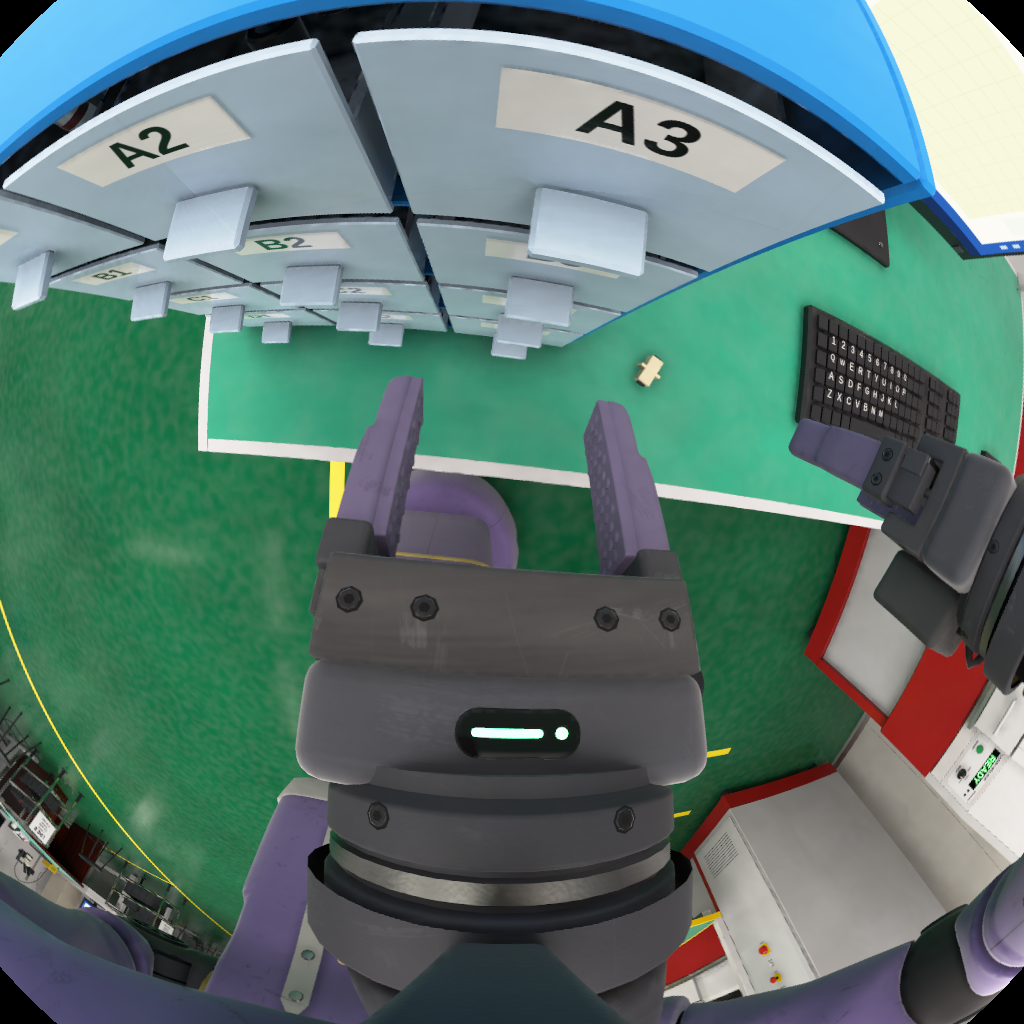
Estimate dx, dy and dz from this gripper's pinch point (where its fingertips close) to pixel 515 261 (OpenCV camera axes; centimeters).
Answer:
(0.3, -6.1, 0.9)

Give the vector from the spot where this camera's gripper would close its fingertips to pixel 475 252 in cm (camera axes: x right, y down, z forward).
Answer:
(-1.2, -6.1, 0.3)

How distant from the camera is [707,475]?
0.394m

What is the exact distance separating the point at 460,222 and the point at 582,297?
83 millimetres

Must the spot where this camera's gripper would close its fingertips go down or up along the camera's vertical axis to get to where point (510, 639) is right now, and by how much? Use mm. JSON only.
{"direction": "down", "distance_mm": 54}

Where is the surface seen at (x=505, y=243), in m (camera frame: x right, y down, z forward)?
(-0.002, -0.089, 0.117)

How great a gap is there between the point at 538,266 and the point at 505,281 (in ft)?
0.099

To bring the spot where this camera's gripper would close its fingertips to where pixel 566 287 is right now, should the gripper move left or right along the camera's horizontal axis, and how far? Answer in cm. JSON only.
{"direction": "right", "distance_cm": 2.4}

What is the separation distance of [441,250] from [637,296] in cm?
8.4

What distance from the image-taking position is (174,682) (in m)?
1.298

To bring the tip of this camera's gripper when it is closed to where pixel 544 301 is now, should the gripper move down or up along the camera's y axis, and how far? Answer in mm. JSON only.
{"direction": "up", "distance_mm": 55}

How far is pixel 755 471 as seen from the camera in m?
0.397

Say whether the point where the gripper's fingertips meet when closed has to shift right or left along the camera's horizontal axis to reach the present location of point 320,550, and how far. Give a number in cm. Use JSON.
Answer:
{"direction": "left", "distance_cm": 3.7}

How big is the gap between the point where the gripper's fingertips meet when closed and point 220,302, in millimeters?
228

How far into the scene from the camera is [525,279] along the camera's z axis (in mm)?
153

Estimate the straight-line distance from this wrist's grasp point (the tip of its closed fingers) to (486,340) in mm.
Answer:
247

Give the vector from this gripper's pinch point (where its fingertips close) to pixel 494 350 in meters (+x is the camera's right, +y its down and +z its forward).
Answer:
(-0.013, -0.096, 0.186)

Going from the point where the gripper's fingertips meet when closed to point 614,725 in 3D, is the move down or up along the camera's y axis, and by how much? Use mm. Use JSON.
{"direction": "down", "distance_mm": 67}

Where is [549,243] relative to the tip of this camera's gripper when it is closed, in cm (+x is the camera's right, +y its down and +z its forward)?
(1.0, -2.8, -4.7)

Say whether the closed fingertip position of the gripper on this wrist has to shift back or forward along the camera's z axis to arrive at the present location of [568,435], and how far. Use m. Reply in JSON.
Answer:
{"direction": "forward", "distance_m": 0.245}
